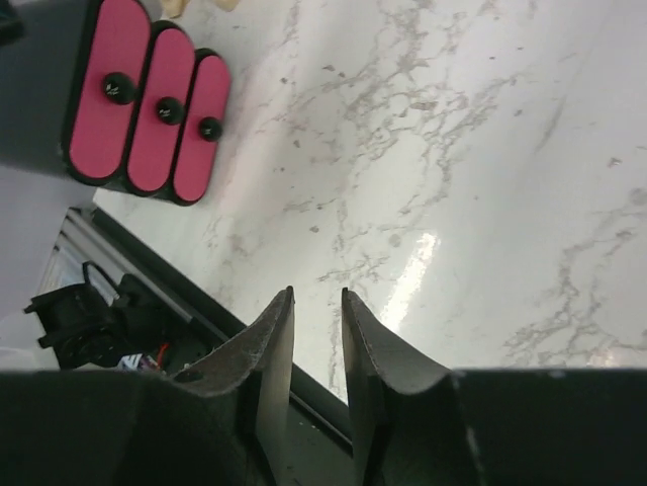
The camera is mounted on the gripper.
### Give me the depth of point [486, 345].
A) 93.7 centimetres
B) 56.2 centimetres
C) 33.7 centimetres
C

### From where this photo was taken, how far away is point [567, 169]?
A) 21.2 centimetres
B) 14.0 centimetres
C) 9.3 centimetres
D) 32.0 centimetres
D

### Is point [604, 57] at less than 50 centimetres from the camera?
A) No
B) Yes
B

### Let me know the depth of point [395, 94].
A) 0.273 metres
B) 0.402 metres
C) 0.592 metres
B

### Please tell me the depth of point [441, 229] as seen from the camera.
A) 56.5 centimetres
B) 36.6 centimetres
B

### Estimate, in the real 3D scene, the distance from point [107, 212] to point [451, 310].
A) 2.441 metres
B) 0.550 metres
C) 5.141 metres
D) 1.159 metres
B

